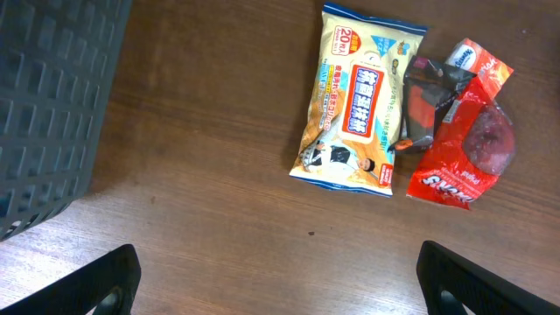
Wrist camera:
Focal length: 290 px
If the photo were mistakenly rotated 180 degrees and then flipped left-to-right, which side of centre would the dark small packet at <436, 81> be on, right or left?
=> Right
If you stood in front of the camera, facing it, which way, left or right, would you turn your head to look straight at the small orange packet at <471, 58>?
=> Left
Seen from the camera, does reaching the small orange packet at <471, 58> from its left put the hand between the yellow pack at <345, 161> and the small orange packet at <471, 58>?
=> Yes
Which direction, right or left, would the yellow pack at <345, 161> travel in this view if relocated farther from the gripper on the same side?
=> Right
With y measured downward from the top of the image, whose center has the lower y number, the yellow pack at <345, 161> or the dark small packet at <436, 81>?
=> The dark small packet
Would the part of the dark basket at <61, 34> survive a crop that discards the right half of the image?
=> Yes
